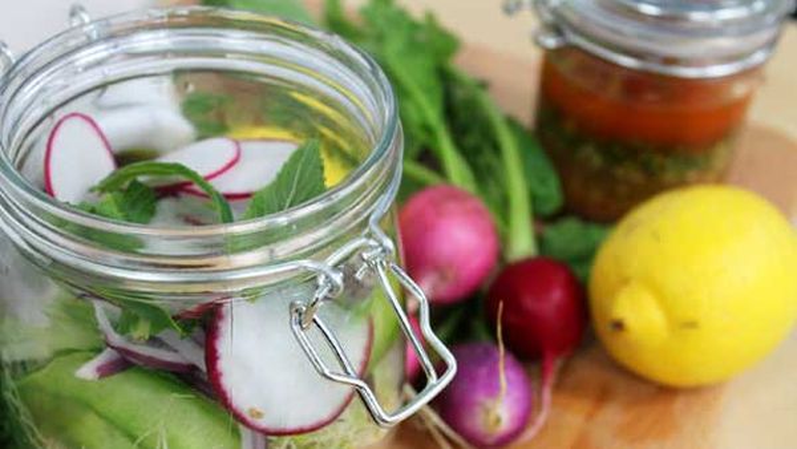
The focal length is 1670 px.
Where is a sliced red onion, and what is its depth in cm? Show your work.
Pixel: (141, 351)
Endpoints: (94, 315), (187, 371)
Apparent size = sqrt((187 - 94)^2 + (371 - 315)^2) = 109 px
Actual size ≈ 2.7 cm
Depth = focal length * actual size / apparent size = 1670 * 2.7 / 109 = 41.4 cm
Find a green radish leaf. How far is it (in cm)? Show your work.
Pixel: (165, 173)
Endpoints: (112, 173), (229, 203)
Apparent size = sqrt((229 - 112)^2 + (203 - 173)^2) = 121 px
Actual size ≈ 3.1 cm
Depth = focal length * actual size / apparent size = 1670 * 3.1 / 121 = 42.8 cm
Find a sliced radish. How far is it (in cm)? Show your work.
Pixel: (280, 365)
Endpoints: (206, 356), (361, 372)
Apparent size = sqrt((361 - 206)^2 + (372 - 356)^2) = 156 px
Actual size ≈ 3.9 cm
Depth = focal length * actual size / apparent size = 1670 * 3.9 / 156 = 41.8 cm
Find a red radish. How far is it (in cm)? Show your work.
Pixel: (539, 318)
Endpoints: (533, 259), (538, 431)
Apparent size = sqrt((538 - 533)^2 + (431 - 259)^2) = 172 px
Actual size ≈ 5.7 cm
Depth = focal length * actual size / apparent size = 1670 * 5.7 / 172 = 55.3 cm
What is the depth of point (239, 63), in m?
0.480
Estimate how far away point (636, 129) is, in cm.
60.8
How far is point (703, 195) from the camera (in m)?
0.547
